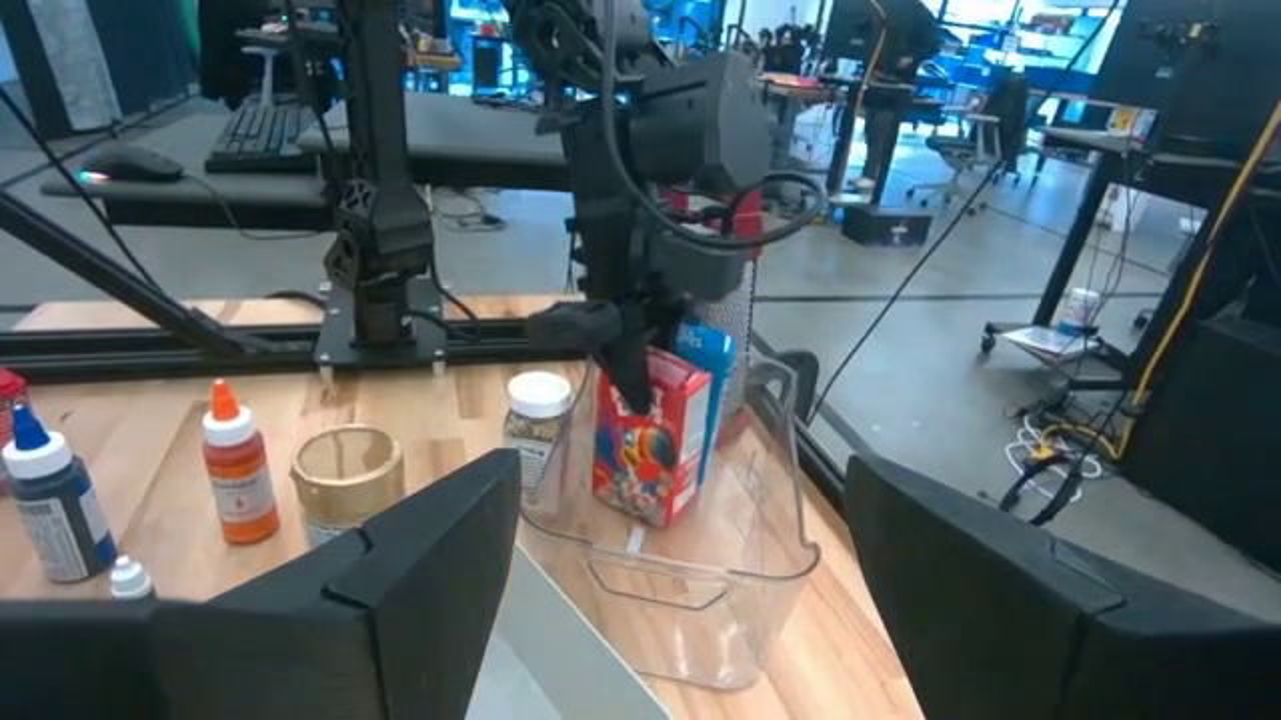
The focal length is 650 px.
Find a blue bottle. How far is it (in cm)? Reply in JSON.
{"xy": [65, 521], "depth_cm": 37.9}
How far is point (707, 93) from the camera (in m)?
0.36
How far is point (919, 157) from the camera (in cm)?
505.1
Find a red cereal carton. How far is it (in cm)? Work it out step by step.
Location: (647, 443)
Edge pixels: (597, 431), (704, 443)
Span in pixels = sqrt((704 - 597)^2 + (443 - 431)^2) = 108 px
Physical span: about 8.2 cm
Distance = focal length * physical span / span in pixels = 650 * 8.2 / 108 = 49.4 cm
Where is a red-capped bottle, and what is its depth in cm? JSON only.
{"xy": [237, 469], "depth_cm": 41.3}
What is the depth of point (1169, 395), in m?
1.98
